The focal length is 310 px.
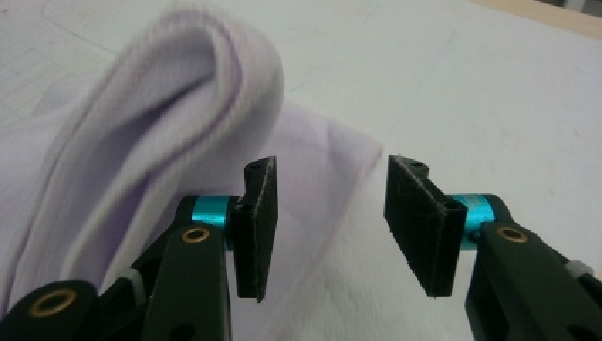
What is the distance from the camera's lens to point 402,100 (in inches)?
8.41

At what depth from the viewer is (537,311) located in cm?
4.9

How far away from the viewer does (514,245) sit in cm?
6.5

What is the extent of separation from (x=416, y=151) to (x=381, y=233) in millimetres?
61

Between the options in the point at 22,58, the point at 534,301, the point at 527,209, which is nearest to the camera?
the point at 534,301

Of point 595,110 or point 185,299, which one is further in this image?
point 595,110

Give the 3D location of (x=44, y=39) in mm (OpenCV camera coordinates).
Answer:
(-221, -113, 265)

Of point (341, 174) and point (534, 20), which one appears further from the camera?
point (534, 20)

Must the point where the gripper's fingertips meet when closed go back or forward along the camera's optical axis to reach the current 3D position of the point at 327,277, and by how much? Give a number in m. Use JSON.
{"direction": "forward", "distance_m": 0.038}

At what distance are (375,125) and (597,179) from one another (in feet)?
0.424

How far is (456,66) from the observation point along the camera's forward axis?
23.2cm

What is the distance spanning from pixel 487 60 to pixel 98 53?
31.0 cm

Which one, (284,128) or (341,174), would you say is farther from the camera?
(284,128)

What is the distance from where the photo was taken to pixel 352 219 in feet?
0.548

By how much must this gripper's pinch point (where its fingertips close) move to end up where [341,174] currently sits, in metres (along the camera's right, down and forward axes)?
(0.015, -0.004, 0.070)

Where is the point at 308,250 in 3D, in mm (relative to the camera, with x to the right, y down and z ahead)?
(4, 41, 158)

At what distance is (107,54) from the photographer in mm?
250

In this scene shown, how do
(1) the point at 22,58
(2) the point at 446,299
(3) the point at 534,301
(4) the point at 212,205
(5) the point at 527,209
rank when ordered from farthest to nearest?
(1) the point at 22,58, (5) the point at 527,209, (2) the point at 446,299, (4) the point at 212,205, (3) the point at 534,301

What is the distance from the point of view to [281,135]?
0.200 meters

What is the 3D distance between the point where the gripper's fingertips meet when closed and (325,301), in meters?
0.064

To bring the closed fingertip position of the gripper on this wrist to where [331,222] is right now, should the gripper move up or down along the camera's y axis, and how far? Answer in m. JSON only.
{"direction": "down", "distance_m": 0.022}

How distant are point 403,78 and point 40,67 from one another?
0.283m

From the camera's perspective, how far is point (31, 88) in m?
0.230

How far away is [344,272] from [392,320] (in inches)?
1.17

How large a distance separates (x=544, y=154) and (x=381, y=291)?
0.136 m

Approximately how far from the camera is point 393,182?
9.7cm

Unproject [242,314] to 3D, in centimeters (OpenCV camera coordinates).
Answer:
(-2.7, 6.7, 14.3)
